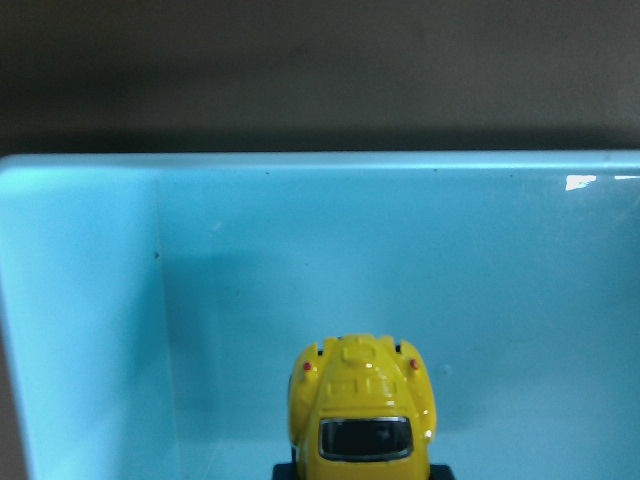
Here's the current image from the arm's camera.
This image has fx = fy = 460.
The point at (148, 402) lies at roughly 9.4 inches from the camera.
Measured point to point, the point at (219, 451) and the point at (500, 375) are 6.4 inches apart.
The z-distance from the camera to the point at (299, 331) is 9.7 inches.
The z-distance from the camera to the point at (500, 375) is 9.7 inches.
